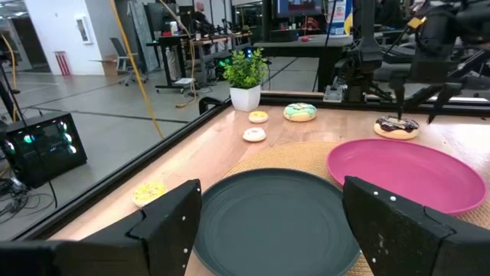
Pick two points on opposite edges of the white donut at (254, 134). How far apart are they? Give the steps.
Physical size ≈ 4.7 cm
Edge pixels: (243, 134), (265, 134)
Size in pixels = 265 − 243 = 22 px
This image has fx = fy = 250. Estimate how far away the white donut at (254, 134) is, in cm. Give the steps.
Depth = focal length × physical size / size in pixels = 250 × 4.7 / 22 = 53.4 cm
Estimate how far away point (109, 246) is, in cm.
4.7
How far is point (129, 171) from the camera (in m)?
0.436
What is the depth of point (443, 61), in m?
0.408
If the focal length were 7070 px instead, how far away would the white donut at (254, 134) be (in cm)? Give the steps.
Depth = focal length × physical size / size in pixels = 7070 × 4.7 / 22 = 1510.4 cm
